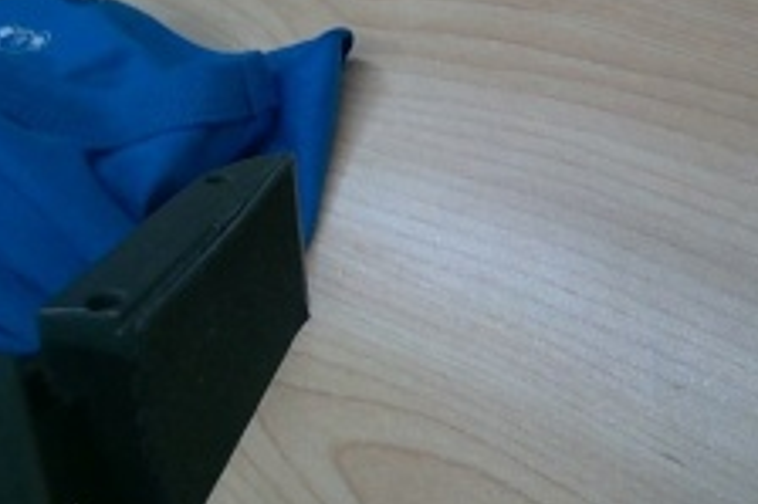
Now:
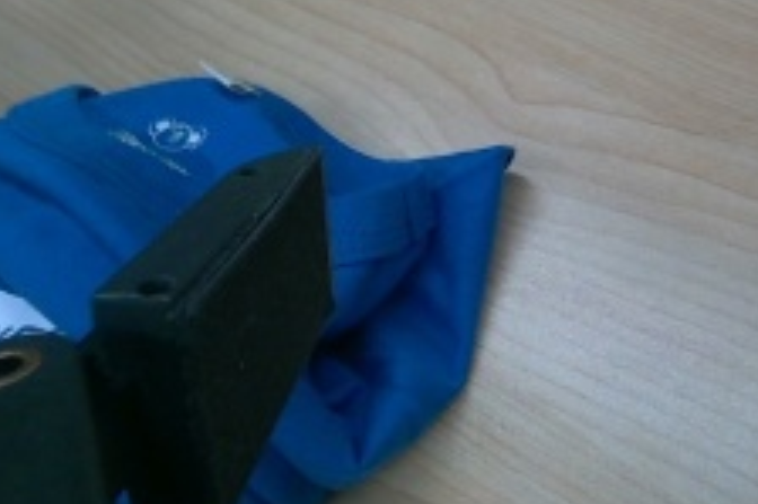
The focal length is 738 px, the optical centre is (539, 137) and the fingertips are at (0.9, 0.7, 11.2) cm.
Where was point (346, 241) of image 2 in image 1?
[177, 109]
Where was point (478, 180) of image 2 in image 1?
[315, 60]
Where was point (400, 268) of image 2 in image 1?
[242, 139]
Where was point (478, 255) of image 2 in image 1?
[318, 126]
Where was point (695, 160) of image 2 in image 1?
[520, 30]
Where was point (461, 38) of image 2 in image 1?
out of view
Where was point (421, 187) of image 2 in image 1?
[260, 70]
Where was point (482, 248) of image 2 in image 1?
[322, 121]
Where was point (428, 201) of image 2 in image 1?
[268, 82]
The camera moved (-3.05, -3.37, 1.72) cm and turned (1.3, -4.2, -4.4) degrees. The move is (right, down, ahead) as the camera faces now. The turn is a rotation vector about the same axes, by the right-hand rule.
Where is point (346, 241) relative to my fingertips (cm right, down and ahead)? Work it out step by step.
Same point in image 1: (177, 109)
Lens distortion: small
Corrected for the turn = (177, 109) rotated by (-1.3, 4.2, 4.4) degrees = (245, 102)
Disparity in y = 102 - 241 = -139 px
Pixels from centre = 102 - 137 = -35 px
Depth = (focal length * move down - pixels from centre * move ahead) / disparity = (738 * (-3.37) - (-35) * 1.72) / (-139) = (-2487.06 - (-60.2)) / (-139) = -2426.86 / (-139) = 17.5 cm
Right of the camera = (x - centre x) * depth / focal length = (346 - 539) * 17.5 / 738 = -4.6 cm
Down from the camera = (y - centre y) * depth / focal length = (241 - 137) * 17.5 / 738 = 2.5 cm
From the fingertips = (right, down, depth) - fingertips = (-4.6, 2.5, 17.5) - (0.9, 0.7, 11.2) = (-5.5, 1.8, 6.3) cm
Between the fingers? no
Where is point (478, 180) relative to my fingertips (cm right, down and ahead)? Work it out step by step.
Same point in image 1: (315, 60)
Lens distortion: small
Corrected for the turn = (315, 60) rotated by (-1.3, 4.2, 4.4) degrees = (379, 64)
Disparity in y = 64 - 180 = -116 px
Pixels from centre = 64 - 137 = -73 px
Depth = (focal length * move down - pixels from centre * move ahead) / disparity = (738 * (-3.37) - (-73) * 1.72) / (-116) = (-2487.06 - (-125.56)) / (-116) = -2361.5 / (-116) = 20.4 cm
Right of the camera = (x - centre x) * depth / focal length = (478 - 539) * 20.4 / 738 = -1.7 cm
Down from the camera = (y - centre y) * depth / focal length = (180 - 137) * 20.4 / 738 = 1.2 cm
From the fingertips = (right, down, depth) - fingertips = (-1.7, 1.2, 20.4) - (0.9, 0.7, 11.2) = (-2.6, 0.5, 9.2) cm
Between the fingers? no
